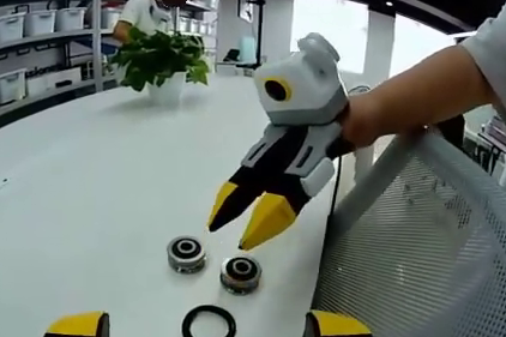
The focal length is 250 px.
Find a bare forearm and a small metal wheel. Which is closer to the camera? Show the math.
Bare forearm: at (410, 92), depth: about 21.3 cm
Small metal wheel: at (187, 258), depth: about 26.2 cm
Compare the depths: 21.3 < 26.2
Closer to the camera: bare forearm
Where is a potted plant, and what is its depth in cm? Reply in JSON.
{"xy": [163, 60], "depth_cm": 75.4}
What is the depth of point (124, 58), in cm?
72.7
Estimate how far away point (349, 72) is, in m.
4.474
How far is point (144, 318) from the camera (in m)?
0.214
